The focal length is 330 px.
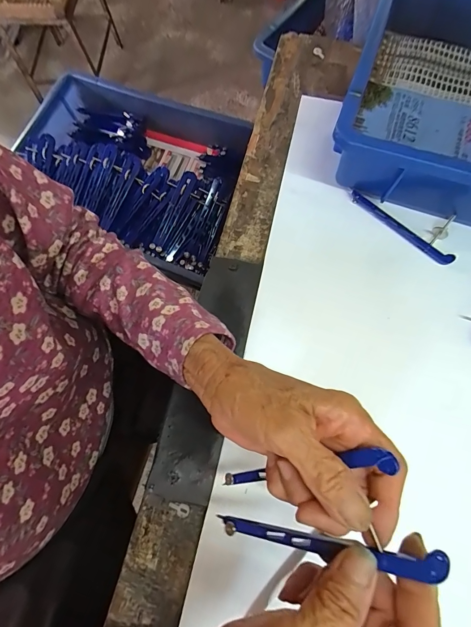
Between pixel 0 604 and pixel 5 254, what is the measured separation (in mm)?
321

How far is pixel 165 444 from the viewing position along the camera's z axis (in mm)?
274

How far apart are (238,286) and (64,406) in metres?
0.182

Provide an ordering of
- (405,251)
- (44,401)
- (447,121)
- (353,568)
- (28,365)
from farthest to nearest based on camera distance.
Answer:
(447,121)
(405,251)
(44,401)
(28,365)
(353,568)

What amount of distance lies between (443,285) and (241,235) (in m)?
0.206

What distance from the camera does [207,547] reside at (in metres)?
0.252

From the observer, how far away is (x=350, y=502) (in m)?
0.157

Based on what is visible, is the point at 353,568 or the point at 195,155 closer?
the point at 353,568

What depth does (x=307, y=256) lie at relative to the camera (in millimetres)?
386

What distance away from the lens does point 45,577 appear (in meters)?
0.310

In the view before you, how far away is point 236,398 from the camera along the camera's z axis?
17.6cm

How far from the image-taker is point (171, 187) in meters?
0.471

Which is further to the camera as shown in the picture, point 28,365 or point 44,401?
point 44,401

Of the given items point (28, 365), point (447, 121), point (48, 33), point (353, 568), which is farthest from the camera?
point (48, 33)

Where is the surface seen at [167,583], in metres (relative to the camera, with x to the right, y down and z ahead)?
(-0.052, 0.207, 0.255)

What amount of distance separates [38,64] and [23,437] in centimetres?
191.6

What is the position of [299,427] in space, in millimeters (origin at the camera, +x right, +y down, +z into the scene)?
(30, 54, 159)

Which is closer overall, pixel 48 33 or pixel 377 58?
pixel 377 58

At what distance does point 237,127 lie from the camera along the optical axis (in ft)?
1.719

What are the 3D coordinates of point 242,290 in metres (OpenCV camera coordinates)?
(0.007, -0.022, 0.324)

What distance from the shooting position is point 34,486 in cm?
24.4

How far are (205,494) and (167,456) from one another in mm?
42

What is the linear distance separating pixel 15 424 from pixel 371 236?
35.6 centimetres
